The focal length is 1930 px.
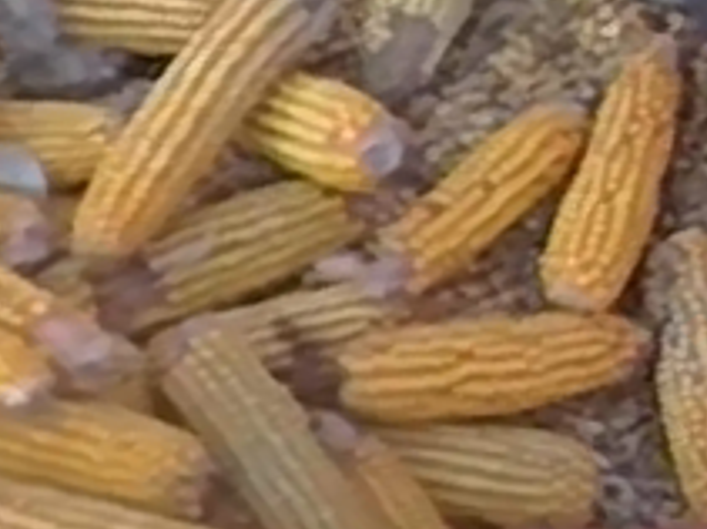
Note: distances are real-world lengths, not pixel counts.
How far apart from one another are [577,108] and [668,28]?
0.069 metres

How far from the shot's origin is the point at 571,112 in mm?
994

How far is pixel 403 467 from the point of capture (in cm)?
92.4

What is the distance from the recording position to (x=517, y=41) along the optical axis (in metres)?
1.029

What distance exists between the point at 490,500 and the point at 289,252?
0.156 meters

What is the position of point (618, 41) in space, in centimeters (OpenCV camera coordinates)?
(14.1, -12.0, 102.9)

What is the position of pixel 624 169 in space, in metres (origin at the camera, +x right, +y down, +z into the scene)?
(0.138, -0.048, 0.978)

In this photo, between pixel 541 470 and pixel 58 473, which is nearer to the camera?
pixel 58 473

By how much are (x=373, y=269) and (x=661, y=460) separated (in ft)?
0.558

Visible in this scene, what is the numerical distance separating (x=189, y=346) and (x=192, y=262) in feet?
0.194

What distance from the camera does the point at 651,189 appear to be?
98.5cm

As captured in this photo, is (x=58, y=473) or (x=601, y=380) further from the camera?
(x=601, y=380)

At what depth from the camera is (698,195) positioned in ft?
3.322

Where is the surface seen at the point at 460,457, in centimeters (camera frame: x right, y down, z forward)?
(5.1, 9.1, 92.4)

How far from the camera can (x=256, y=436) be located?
87.3cm

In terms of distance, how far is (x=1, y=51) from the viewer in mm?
988

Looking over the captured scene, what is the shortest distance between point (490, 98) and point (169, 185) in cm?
18.7

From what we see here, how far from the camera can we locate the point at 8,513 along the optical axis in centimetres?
81.1

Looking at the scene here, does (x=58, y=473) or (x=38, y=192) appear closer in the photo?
(x=58, y=473)

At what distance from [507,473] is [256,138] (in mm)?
208

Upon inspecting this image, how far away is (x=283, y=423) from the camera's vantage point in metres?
0.881
